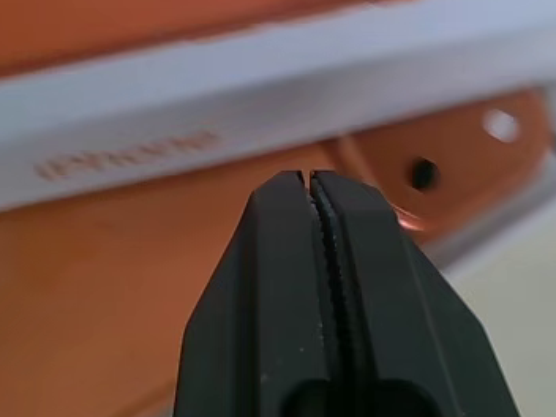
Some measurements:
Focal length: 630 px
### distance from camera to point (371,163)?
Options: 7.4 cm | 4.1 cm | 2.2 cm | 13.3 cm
13.3 cm

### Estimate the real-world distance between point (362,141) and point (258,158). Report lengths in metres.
0.023 m

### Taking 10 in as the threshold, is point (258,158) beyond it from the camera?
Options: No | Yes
No

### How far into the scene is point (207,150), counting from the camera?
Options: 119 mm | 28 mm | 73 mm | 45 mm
119 mm

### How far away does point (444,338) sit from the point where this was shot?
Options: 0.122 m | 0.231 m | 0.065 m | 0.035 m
0.065 m

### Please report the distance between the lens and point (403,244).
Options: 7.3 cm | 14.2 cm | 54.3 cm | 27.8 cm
7.3 cm

